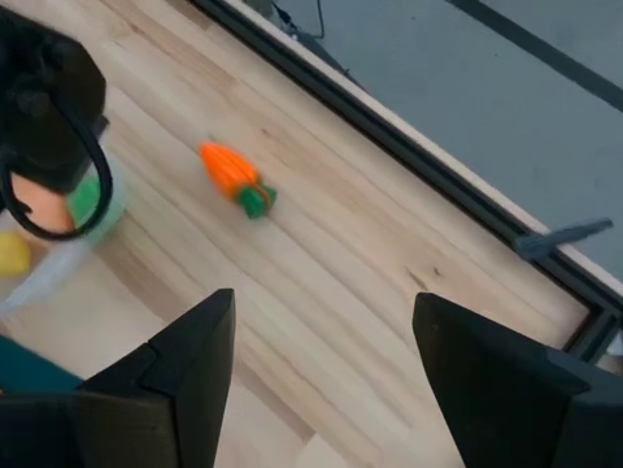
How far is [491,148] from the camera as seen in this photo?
1.347 m

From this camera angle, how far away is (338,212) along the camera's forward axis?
1.392 feet

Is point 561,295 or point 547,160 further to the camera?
point 547,160

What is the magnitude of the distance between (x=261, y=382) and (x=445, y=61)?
1.349 m

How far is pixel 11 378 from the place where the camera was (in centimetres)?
37.1

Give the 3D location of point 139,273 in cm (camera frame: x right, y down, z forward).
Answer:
(-16.9, 3.9, 40.3)

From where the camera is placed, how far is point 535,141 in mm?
1356

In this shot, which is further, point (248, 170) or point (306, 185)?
point (306, 185)

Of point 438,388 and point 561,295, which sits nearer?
point 438,388

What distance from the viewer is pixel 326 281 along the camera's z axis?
0.406 metres

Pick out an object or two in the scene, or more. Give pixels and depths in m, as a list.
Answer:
- orange carrot (235,178): 0.396 m

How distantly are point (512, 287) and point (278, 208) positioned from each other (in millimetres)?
233

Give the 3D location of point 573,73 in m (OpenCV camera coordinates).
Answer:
(0.836, -0.514, 1.421)

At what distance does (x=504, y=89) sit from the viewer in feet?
4.604

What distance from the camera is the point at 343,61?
1415 millimetres

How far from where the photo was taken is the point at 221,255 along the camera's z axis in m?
0.410

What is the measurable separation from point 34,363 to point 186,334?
1.293 ft

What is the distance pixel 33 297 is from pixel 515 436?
0.446 m
